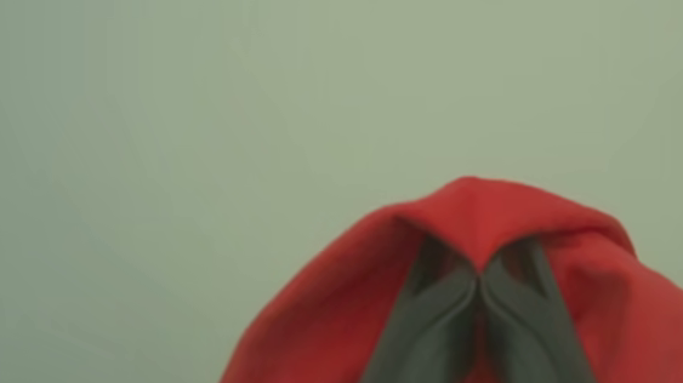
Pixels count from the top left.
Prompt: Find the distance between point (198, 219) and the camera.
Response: 0.583m, roughly.

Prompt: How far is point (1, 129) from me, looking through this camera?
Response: I'd estimate 0.596m.

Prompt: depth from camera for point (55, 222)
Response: It's about 0.605m away.

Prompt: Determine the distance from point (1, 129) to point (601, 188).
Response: That's roughly 0.523m.

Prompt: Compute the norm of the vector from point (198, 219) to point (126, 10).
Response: Just about 0.185m.

